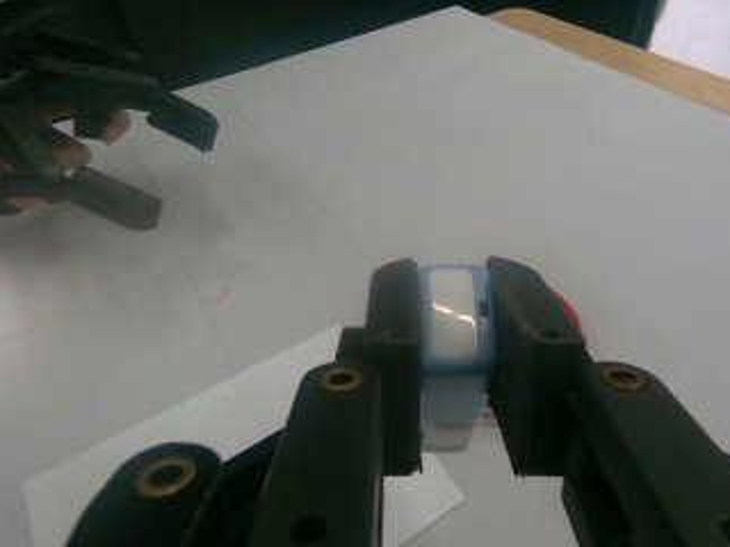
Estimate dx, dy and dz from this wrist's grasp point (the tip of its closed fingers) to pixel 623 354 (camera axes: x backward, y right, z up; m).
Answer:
(-0.110, 0.102, -0.032)

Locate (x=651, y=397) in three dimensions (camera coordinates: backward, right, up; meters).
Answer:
(-0.063, 0.038, -0.017)

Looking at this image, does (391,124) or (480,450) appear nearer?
(480,450)

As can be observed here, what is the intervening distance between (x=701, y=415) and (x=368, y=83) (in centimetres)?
37.2

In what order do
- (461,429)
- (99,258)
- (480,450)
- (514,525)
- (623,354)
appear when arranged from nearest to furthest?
(461,429), (514,525), (480,450), (623,354), (99,258)

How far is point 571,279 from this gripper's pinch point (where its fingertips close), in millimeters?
174

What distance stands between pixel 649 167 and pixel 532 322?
302 millimetres

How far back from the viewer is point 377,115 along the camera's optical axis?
0.407m

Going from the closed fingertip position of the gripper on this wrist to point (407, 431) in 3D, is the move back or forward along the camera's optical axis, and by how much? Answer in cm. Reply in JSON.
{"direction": "back", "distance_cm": 3.4}

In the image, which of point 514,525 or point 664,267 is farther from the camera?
point 664,267

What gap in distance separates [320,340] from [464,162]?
0.569 ft

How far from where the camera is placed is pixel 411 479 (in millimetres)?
197

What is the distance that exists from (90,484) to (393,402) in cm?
19.6

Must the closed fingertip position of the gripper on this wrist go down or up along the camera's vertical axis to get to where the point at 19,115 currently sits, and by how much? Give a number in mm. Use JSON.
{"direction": "up", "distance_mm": 83}

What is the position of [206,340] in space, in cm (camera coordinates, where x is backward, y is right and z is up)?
(-26.3, -8.1, -3.5)

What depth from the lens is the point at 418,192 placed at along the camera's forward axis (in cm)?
32.9

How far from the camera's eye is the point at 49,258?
1.079 ft

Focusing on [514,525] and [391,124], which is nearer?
[514,525]

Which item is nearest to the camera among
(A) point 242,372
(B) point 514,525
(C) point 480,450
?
(B) point 514,525

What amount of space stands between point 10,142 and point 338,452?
263 mm

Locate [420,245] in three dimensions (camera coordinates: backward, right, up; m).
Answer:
(-0.292, 0.034, 0.017)

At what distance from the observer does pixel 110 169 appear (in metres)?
0.394

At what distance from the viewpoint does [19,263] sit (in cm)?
32.9

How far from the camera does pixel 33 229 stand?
0.353 m

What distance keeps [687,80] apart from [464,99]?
0.215m

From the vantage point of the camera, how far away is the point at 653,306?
0.781 ft

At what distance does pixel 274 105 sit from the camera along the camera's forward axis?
1.443 feet
